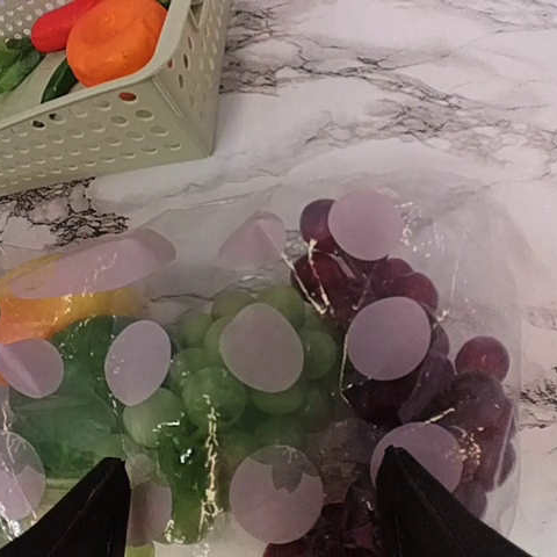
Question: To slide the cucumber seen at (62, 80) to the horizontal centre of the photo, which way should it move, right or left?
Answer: right

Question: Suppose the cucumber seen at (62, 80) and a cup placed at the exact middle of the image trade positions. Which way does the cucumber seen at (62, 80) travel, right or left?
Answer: right

